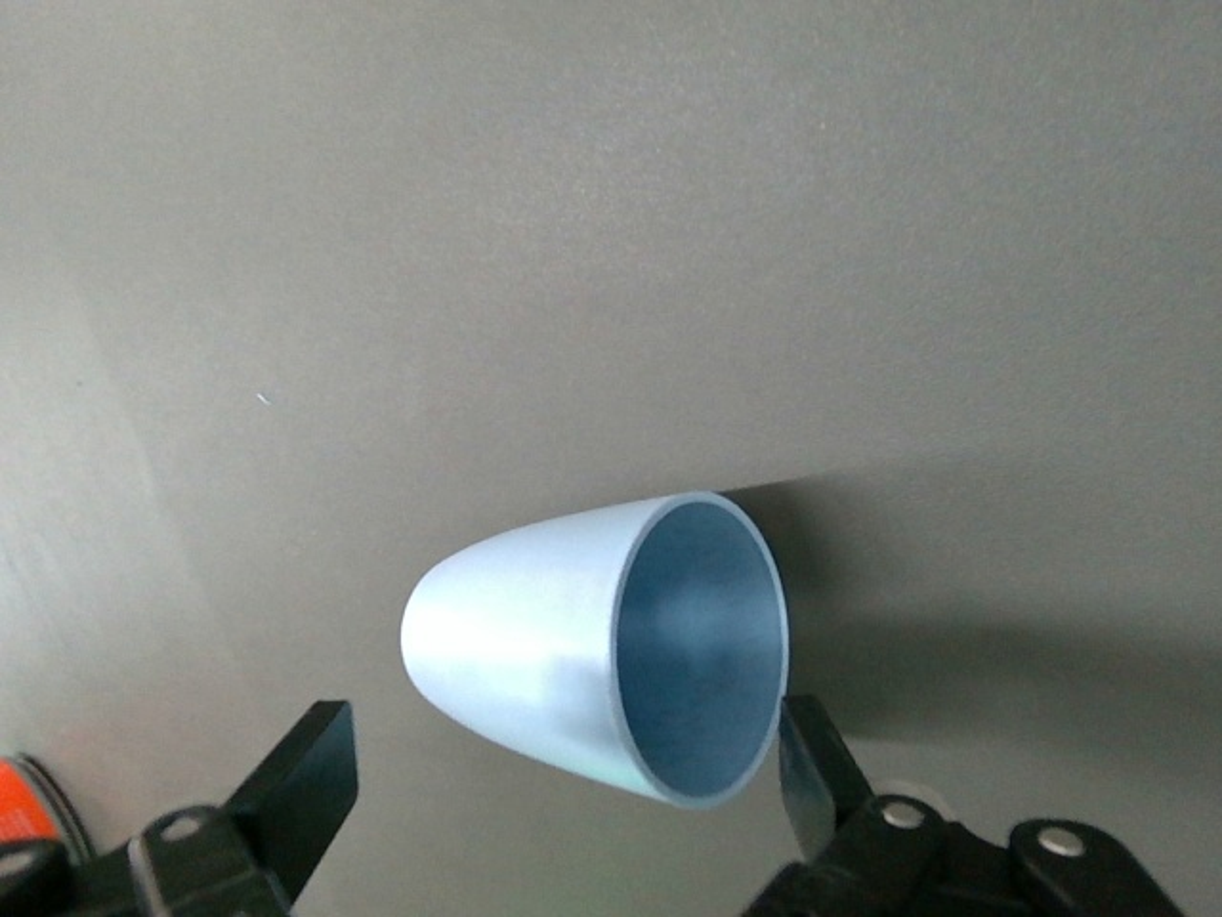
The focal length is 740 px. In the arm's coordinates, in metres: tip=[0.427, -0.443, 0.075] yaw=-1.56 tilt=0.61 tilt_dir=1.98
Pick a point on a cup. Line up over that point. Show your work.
Cup: at (608, 640)
Going straight down, the gripper lands at: (581, 735)
Gap right in the image: about 0.007 m
Gap up in the image: about 0.026 m
Image right, in the arm's axes = (cos(yaw), sin(yaw)) = (cos(-1.56), sin(-1.56)) = (0.011, -1.000)
Image up, in the arm's axes = (-sin(yaw), cos(yaw)) = (1.000, 0.011)
Move = gap right * image right + gap up * image up = 0.007 * (0.011, -1.000) + 0.026 * (1.000, 0.011) = (0.026, -0.007) m
Goal = tip + move = (0.427, -0.443) + (0.026, -0.007) = (0.453, -0.450) m
Length of the move = sqrt(0.026^2 + (-0.007)^2) = 0.027 m
Already lined up (within 0.02 m)? 0.027 >= 0.02, so no
